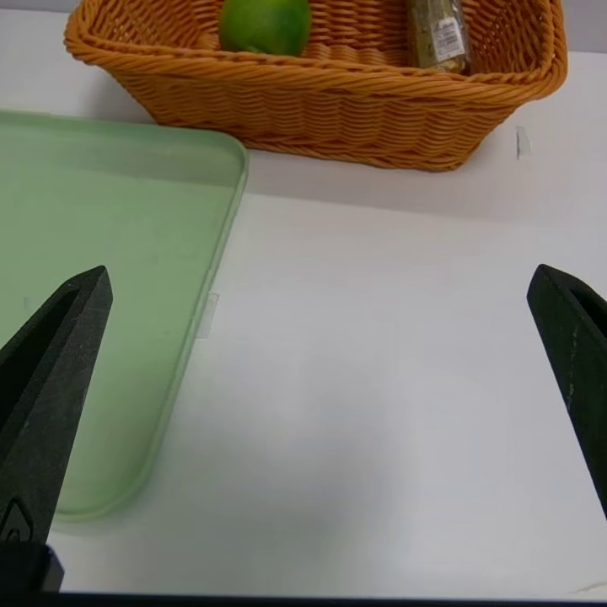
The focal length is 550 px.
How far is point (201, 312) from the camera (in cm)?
31.5
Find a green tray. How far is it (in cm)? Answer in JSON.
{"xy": [20, 199], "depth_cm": 37.3}
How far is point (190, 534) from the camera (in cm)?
24.4
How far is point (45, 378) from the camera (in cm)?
9.2
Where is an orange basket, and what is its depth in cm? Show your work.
Position in the image: (335, 104)
Endpoints: (120, 85), (561, 85)
Apparent size = 561 - 120 = 441 px
True size ≈ 25.8 cm
Distance = focal length × true size / apparent size = 550 × 25.8 / 441 = 32.2 cm
